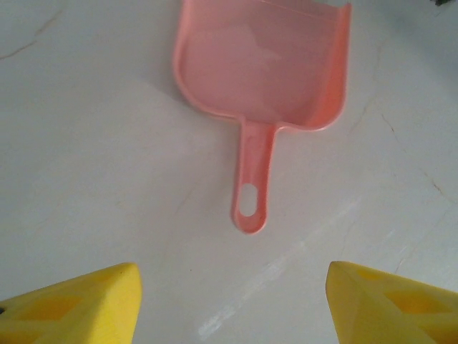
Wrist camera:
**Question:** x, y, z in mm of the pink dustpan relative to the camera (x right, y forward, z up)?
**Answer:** (27, 236, 90)

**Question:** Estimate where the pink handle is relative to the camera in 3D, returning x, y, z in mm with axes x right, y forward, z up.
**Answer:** (23, 217, 27)

